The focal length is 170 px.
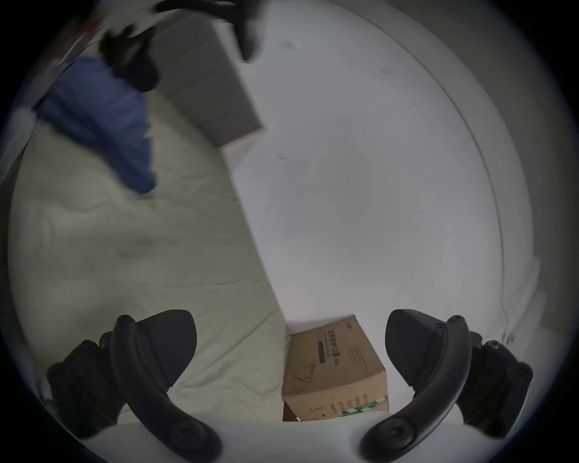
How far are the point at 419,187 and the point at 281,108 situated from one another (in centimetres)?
126.9

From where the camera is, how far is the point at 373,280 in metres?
1.106

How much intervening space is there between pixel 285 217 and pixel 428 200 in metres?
1.154

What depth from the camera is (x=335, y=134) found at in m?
1.123

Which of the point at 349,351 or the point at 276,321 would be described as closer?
the point at 349,351

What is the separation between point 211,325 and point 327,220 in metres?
0.935

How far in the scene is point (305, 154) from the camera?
114.0 cm

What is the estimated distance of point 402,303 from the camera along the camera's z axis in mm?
1076

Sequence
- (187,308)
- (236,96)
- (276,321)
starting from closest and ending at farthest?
(187,308), (236,96), (276,321)

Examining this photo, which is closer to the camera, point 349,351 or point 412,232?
point 349,351

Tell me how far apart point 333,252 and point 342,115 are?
106.8cm

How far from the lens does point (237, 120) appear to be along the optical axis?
89.4 cm

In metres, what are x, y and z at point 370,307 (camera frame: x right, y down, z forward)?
(0.602, 0.567, 1.105)

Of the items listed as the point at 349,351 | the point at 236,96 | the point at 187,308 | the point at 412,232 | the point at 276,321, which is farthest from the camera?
the point at 412,232

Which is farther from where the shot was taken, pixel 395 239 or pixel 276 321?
pixel 395 239

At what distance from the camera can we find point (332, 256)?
113.2 centimetres

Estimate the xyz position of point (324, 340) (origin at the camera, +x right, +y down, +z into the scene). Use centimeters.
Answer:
(22.5, 70.6, 95.3)

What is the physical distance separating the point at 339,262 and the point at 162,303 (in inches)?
41.36

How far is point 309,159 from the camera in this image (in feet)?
3.735

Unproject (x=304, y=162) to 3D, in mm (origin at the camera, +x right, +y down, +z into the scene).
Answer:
(104, -487, 1141)

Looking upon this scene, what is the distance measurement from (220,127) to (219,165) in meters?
0.324

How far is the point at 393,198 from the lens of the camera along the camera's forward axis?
1.093 m

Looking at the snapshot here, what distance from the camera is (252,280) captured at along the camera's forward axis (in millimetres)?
830
